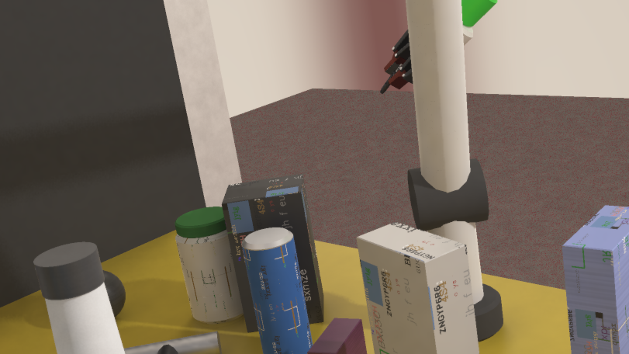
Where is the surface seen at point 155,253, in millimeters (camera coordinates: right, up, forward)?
(-233, -112, 1304)

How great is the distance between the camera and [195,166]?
1.410 metres

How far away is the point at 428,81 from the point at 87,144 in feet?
2.096

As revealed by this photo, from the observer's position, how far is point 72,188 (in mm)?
1259

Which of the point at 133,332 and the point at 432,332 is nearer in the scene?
the point at 432,332

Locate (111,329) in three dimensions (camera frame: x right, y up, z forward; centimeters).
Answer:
(-9.9, -7.4, 43.4)

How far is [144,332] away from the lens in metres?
1.048

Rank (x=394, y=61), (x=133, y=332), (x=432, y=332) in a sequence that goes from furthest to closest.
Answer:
(x=394, y=61), (x=133, y=332), (x=432, y=332)

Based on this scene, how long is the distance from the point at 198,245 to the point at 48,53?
0.397 metres

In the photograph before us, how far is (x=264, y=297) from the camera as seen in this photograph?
895 mm

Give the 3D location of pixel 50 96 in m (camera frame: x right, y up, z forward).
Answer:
(-0.362, 0.110, 1.222)

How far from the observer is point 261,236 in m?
0.902

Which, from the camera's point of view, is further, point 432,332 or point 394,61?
point 394,61

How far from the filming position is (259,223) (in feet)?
3.162

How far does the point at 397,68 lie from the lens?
1250mm

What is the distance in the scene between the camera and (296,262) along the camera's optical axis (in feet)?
2.963

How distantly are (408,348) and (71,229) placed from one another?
27.29 inches

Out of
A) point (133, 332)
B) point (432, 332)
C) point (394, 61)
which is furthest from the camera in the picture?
point (394, 61)

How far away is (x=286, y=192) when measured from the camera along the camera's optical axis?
0.956 meters

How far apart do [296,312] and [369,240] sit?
8.30 inches

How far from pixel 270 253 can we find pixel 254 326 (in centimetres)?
15.3

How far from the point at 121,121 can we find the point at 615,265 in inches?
32.95
